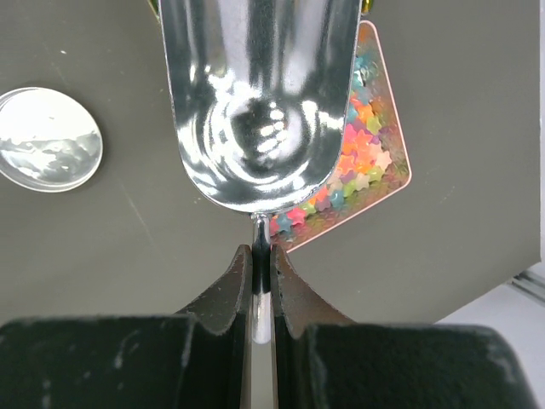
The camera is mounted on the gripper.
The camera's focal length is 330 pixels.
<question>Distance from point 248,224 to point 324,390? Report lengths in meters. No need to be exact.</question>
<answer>0.34 m</answer>
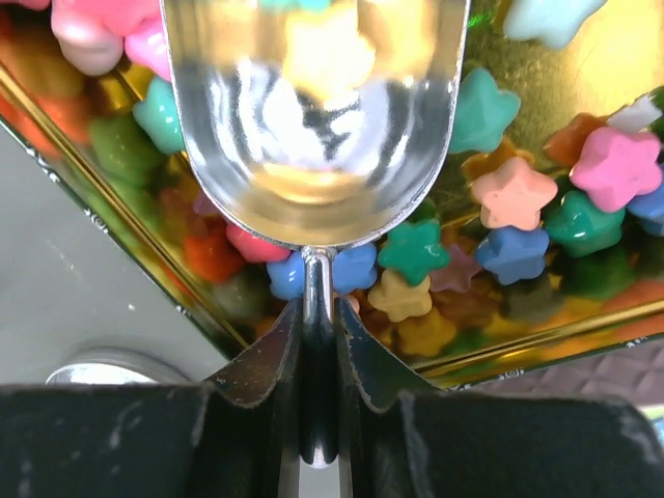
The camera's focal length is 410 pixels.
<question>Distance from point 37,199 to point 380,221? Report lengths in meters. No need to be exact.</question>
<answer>0.14 m</answer>
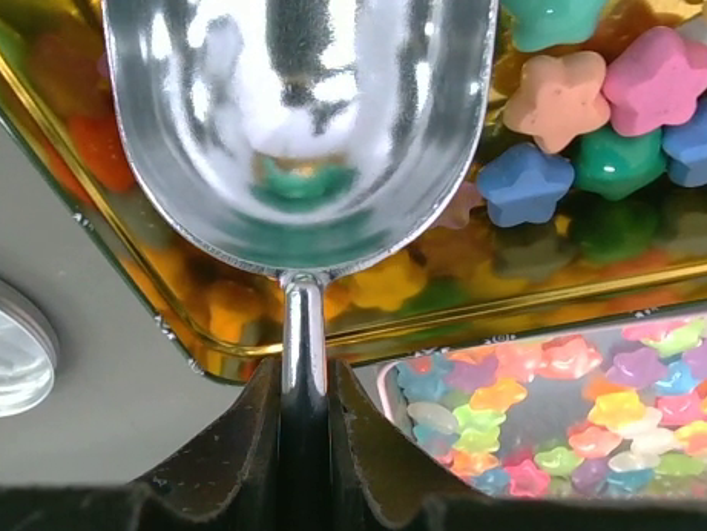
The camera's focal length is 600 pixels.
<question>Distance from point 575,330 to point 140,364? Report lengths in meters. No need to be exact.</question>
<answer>0.17 m</answer>
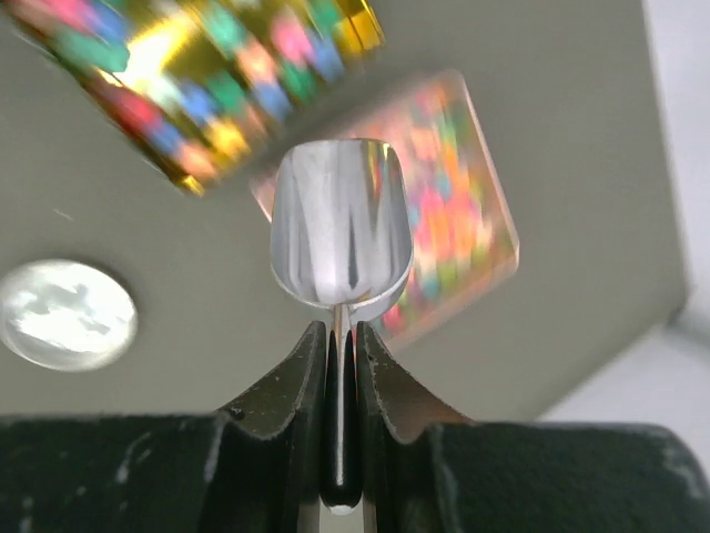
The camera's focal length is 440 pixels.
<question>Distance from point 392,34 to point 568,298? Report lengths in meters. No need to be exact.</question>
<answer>0.35 m</answer>
